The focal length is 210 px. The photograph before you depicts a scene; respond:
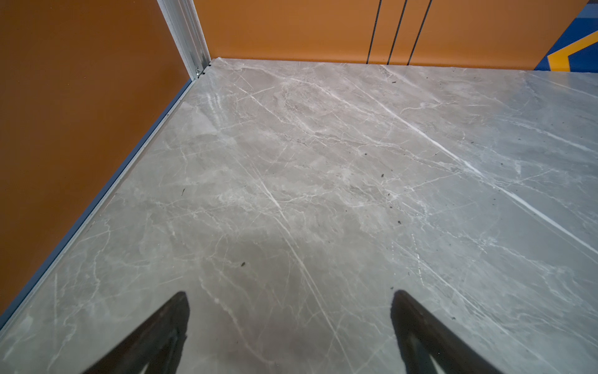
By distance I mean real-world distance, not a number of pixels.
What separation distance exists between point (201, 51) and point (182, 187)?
32.2cm

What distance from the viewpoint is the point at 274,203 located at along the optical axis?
21.5 centimetres

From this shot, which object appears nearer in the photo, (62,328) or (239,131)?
(62,328)

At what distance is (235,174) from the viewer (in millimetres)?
239

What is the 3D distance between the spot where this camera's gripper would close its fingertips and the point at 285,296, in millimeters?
78

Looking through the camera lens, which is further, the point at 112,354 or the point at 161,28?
the point at 161,28

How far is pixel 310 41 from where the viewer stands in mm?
387

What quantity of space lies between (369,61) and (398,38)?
5.4cm

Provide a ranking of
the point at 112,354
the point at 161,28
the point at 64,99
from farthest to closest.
the point at 161,28 → the point at 64,99 → the point at 112,354

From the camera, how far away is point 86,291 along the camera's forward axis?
176 millimetres

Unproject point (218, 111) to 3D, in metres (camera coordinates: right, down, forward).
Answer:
(-0.111, -0.100, 0.309)

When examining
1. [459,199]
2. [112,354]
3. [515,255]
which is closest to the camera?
[112,354]

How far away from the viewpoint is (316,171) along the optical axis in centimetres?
23.5

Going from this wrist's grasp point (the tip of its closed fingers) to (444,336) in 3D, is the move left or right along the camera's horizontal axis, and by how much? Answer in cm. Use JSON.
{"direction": "right", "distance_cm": 5.0}

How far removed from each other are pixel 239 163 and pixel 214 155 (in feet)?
0.120

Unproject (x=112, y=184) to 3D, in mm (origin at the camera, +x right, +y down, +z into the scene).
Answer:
(-240, 1, 278)

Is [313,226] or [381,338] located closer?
[381,338]

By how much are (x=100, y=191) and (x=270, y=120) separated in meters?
0.236

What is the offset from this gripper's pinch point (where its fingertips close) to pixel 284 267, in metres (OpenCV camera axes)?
(-0.006, 0.015, 0.084)

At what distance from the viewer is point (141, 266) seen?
18.5 centimetres

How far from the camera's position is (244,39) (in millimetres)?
403

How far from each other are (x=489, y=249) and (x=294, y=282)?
16.8 cm

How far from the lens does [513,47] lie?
1.123 ft

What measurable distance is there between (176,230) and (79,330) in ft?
0.300

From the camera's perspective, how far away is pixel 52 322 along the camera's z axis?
0.537ft

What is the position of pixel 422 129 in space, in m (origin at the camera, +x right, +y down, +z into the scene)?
(0.165, -0.065, 0.267)

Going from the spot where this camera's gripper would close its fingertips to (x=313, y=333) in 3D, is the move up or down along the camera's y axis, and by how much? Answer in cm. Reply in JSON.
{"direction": "down", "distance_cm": 5.0}
